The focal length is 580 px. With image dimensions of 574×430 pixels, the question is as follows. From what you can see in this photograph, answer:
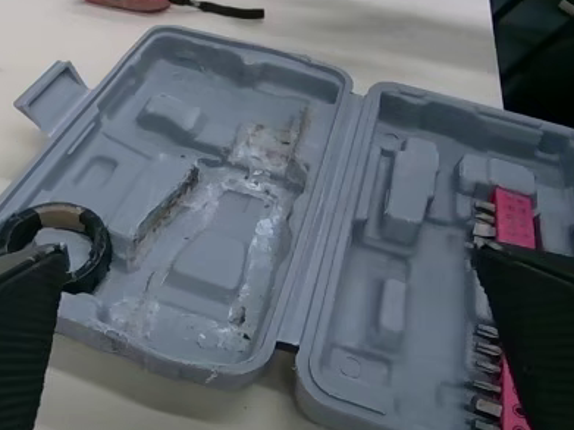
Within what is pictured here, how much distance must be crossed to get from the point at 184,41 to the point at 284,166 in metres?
0.105

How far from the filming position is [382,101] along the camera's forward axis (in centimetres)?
30.7

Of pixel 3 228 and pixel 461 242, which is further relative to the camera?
pixel 461 242

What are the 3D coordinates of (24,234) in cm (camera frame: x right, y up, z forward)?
(-10.0, -0.7, 20.9)

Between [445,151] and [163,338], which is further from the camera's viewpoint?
[445,151]

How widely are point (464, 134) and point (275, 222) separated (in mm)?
126

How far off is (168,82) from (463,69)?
0.598ft

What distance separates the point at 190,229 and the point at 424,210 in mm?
101

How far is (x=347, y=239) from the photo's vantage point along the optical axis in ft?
0.761

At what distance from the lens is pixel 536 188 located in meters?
0.284

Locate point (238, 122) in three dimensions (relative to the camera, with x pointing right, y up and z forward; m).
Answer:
(-0.025, 0.047, 0.287)

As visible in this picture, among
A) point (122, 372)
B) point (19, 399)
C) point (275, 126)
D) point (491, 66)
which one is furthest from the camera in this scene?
point (491, 66)

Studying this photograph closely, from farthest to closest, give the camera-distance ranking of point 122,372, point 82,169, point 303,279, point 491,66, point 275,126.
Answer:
point 491,66 > point 275,126 > point 82,169 > point 303,279 > point 122,372

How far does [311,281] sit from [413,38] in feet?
0.754

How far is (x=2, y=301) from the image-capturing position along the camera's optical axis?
0.070 m

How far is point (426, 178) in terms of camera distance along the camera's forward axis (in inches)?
10.49

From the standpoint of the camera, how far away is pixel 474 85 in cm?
35.1

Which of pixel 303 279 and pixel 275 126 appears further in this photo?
pixel 275 126

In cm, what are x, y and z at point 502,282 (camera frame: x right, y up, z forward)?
(3.5, -1.1, 9.6)

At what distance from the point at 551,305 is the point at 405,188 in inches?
7.11

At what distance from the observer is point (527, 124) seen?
302mm

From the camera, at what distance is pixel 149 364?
0.595ft

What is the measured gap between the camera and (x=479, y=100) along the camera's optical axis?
0.340 m
